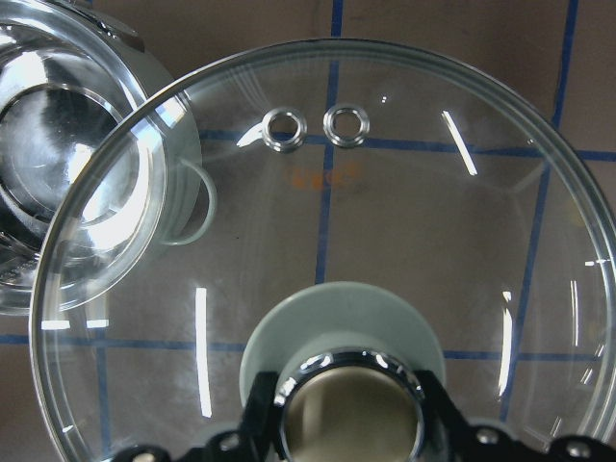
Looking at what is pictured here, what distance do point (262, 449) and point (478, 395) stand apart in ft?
1.532

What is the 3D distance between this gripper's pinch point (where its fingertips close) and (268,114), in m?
0.122

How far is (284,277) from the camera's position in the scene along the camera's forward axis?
0.445 m

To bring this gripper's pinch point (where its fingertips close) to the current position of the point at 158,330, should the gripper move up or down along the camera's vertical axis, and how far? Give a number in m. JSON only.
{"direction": "down", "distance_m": 0.036}

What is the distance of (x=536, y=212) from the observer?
1.389 ft

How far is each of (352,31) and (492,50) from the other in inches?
5.63

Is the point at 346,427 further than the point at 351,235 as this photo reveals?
No

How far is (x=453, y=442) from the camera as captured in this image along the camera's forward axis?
11.2 centimetres

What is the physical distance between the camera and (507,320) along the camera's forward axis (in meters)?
0.481

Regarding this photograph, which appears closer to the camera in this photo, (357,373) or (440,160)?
(357,373)

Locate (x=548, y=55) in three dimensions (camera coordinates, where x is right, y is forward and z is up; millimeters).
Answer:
(239, 452, 176)

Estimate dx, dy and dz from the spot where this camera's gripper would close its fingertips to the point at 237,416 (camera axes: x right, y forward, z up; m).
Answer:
(-0.086, 0.278, -0.125)

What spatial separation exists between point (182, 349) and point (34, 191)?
20.6 centimetres

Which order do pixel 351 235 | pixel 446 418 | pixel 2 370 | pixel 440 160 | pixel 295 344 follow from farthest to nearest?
pixel 2 370 → pixel 351 235 → pixel 440 160 → pixel 295 344 → pixel 446 418

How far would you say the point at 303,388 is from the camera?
129 millimetres

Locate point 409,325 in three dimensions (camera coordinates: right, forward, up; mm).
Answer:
(33, 152, -33)

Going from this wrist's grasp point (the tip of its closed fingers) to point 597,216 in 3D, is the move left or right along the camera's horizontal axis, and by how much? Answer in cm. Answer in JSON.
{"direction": "right", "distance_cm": 10.2}

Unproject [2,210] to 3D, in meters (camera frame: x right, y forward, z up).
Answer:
(-0.298, 0.423, 0.017)

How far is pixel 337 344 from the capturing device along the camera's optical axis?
0.139 m

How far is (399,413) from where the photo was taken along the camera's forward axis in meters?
0.127

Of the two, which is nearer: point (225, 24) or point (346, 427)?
point (346, 427)

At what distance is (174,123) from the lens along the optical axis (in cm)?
18.8

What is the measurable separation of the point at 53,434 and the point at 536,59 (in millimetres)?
501

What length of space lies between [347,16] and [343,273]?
0.257m

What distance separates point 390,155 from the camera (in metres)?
0.425

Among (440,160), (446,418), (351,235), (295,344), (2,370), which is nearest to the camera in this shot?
(446,418)

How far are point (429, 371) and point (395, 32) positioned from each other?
38.2cm
